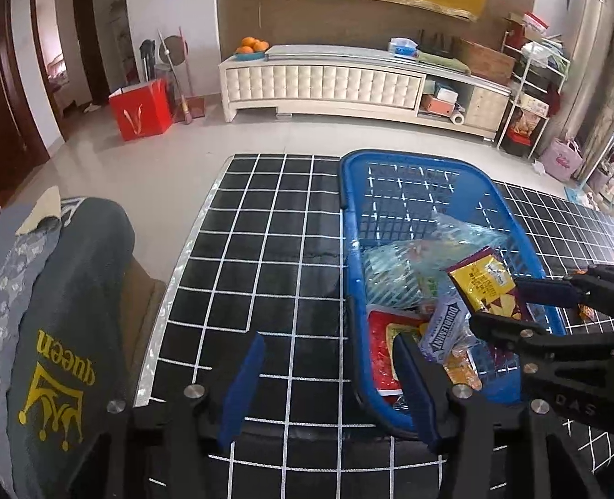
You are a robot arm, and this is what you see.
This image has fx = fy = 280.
1. Work out how far the purple Doublemint gum pack located at x=443, y=329 is from the black grid-patterned cloth located at x=257, y=249. Measure in cm. Number only.
24
2. Work out how far the red-rimmed packet located at x=379, y=345 is from point x=248, y=293. Measure in cm. Number only.
16
3. Work out how far point x=105, y=394 is from point x=297, y=211. Measure in cm. Number only.
50
4. Work out how far point x=455, y=119 is from point x=426, y=256. Measure in cm. Number only.
156
